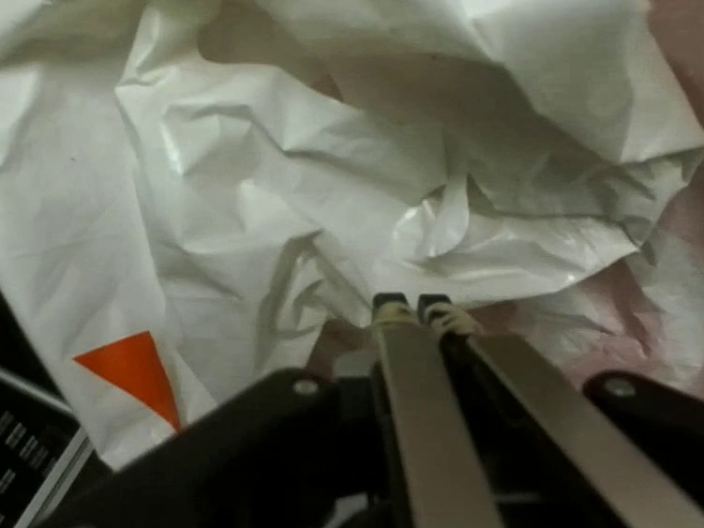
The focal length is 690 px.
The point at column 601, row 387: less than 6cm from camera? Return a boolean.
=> false
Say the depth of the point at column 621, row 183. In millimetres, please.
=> approximately 166mm
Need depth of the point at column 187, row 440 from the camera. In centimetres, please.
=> approximately 10.2cm
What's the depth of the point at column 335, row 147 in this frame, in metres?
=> approximately 0.165m
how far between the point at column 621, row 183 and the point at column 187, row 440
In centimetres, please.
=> approximately 11.7cm
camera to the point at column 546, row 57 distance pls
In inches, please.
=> approximately 4.1in
